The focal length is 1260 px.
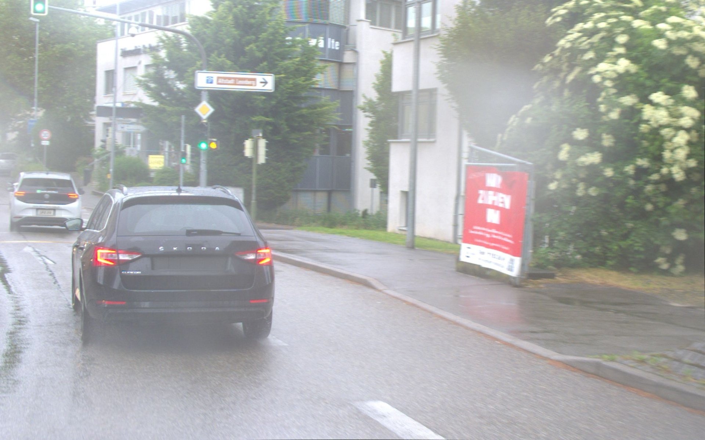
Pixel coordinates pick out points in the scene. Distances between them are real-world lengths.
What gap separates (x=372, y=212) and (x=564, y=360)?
52.2 meters

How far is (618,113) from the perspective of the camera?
2031cm

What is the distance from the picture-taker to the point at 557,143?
67.5 ft

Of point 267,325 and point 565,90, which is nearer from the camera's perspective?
point 267,325

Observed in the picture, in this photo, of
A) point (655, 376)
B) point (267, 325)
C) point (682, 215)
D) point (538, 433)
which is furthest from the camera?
point (682, 215)

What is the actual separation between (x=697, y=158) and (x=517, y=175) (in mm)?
2854

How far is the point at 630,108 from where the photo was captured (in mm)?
20095

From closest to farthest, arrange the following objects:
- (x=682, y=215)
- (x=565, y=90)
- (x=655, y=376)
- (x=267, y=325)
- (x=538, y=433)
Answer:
(x=538, y=433) → (x=655, y=376) → (x=267, y=325) → (x=682, y=215) → (x=565, y=90)

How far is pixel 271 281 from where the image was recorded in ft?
35.3

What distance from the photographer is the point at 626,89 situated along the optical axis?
21.1 metres

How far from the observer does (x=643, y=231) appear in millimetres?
20369

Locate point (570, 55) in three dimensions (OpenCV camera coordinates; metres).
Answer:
(3.82, -2.75, 21.79)

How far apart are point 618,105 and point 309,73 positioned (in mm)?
36941

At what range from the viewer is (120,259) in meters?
10.7

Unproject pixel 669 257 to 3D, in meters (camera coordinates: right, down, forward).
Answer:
(5.19, 0.67, 20.44)

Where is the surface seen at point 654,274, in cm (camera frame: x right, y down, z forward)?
(502, 96, 2070)

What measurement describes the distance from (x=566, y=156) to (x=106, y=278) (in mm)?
11954

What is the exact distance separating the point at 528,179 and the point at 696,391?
928cm

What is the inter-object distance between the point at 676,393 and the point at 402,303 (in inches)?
309

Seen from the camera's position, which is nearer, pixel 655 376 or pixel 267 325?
pixel 655 376

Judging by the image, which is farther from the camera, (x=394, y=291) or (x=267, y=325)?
(x=394, y=291)

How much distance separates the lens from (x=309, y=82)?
5484 centimetres

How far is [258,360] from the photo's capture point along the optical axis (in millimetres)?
10831
